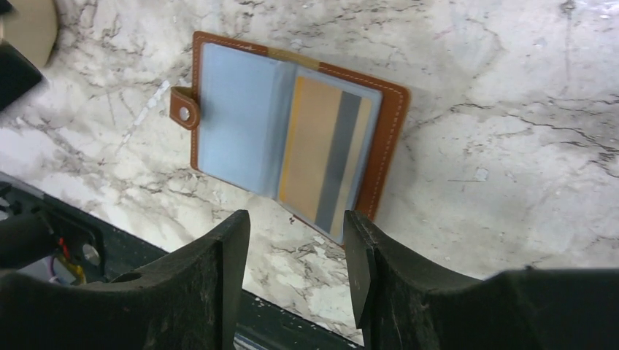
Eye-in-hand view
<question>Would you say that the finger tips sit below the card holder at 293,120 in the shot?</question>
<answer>Yes.</answer>
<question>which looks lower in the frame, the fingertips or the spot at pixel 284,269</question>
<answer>The spot at pixel 284,269.</answer>
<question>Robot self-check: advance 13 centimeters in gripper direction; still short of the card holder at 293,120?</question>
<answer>No.</answer>
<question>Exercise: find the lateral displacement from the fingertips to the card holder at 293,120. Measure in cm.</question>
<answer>Left: 0.4 centimeters.</answer>
